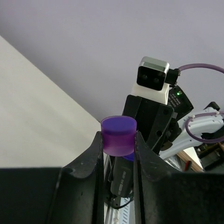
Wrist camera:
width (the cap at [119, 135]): 2cm.
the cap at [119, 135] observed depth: 12cm.
